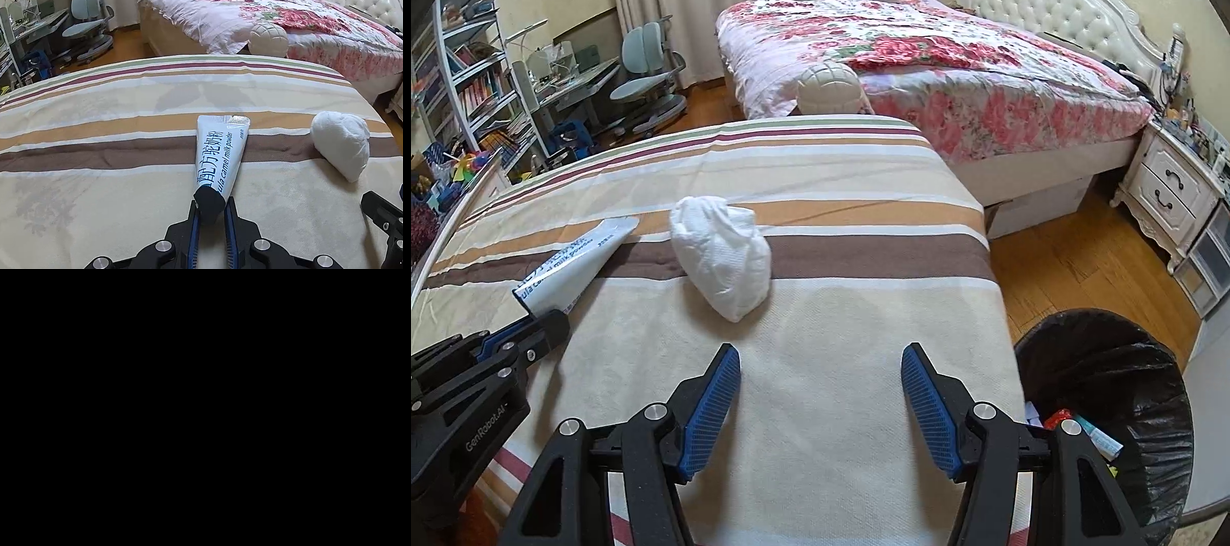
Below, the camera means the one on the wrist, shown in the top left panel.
Does the milk powder sachet at pixel (221, 155) surpass 13 mm in width?
[A] Yes
[B] No
A
Distance of the milk powder sachet at pixel (221, 155) from the lens?
[A] 129 mm
[B] 91 mm
A
Depth check: which is nearer the camera, the flowered bed at pixel (276, 11) or the striped bedcover at pixel (75, 138)?
[A] the flowered bed
[B] the striped bedcover
B
